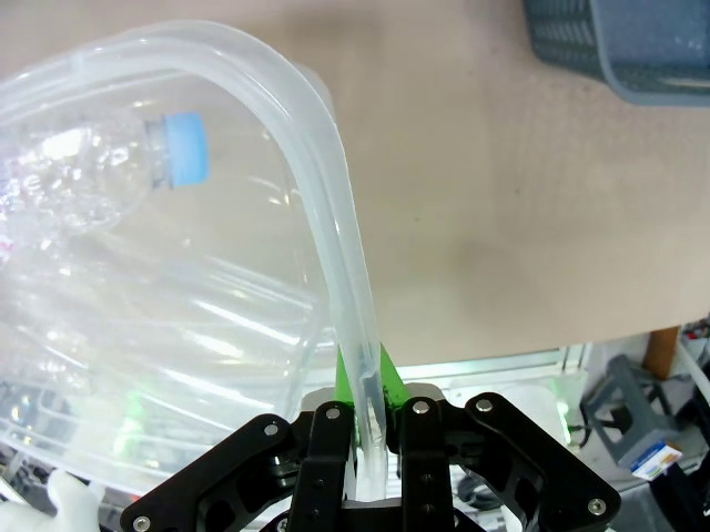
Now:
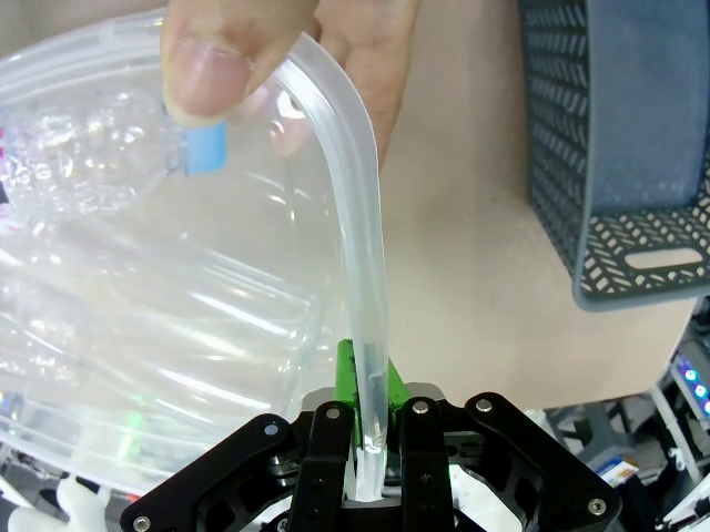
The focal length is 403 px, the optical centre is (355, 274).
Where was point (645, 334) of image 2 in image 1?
[695, 236]
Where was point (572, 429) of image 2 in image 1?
[610, 418]
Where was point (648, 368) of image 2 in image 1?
[703, 286]
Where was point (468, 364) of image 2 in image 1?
[495, 275]
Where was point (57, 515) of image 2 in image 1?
[44, 509]
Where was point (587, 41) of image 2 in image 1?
out of view
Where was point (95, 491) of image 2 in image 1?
[87, 485]
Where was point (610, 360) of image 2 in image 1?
[662, 272]
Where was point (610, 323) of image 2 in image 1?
[656, 217]
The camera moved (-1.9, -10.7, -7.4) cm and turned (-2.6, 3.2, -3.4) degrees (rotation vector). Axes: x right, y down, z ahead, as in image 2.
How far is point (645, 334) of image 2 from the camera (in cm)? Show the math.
In image 1: (695, 236)
Lens distortion: too large to triangulate
Depth ~ 40.1 cm
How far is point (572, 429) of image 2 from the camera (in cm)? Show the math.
In image 1: (610, 418)
Lens distortion: too large to triangulate
Depth ~ 172.9 cm
